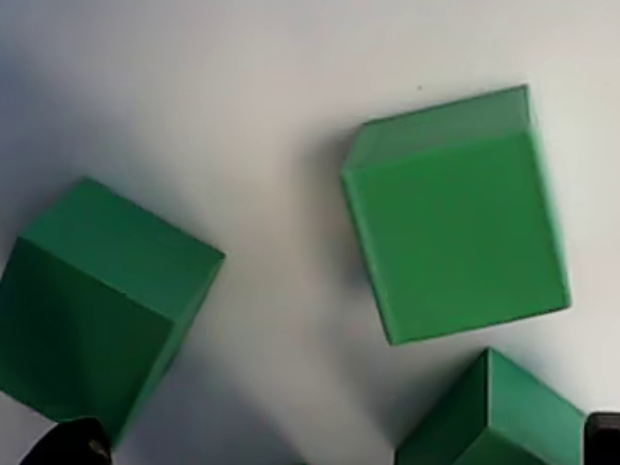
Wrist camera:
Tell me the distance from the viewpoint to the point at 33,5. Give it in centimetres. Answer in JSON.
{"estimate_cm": 11.5}

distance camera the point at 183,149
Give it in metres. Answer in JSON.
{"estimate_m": 0.118}

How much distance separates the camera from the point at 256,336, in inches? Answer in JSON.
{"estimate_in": 5.0}

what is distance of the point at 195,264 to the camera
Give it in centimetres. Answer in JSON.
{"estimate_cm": 11.4}

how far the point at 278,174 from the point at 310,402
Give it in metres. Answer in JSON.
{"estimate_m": 0.033}

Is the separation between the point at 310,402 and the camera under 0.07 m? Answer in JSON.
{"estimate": false}

